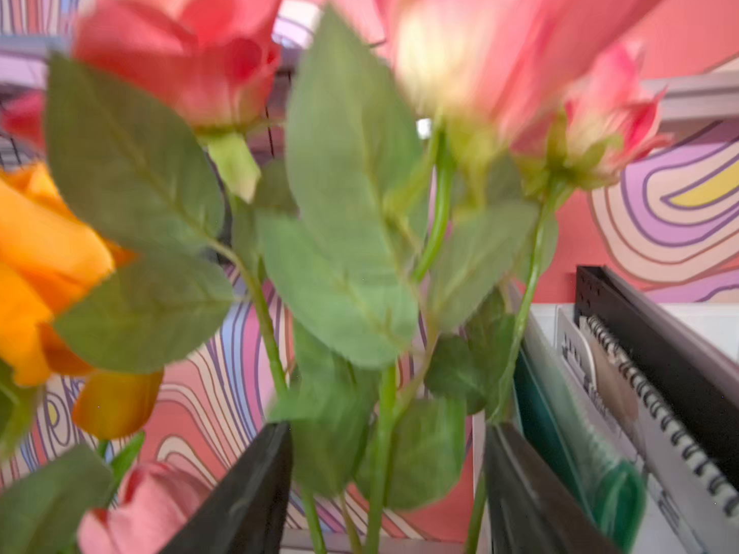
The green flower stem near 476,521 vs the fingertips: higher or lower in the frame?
lower

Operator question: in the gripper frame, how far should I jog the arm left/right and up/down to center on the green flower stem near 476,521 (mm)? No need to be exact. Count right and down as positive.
[31, 57]

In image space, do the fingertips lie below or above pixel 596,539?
above

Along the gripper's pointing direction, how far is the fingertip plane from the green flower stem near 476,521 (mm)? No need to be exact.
11

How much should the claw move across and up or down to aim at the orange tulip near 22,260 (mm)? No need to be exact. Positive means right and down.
[-103, -43]

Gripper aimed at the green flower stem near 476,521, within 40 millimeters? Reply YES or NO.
NO

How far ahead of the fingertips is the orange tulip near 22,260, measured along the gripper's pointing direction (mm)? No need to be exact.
19

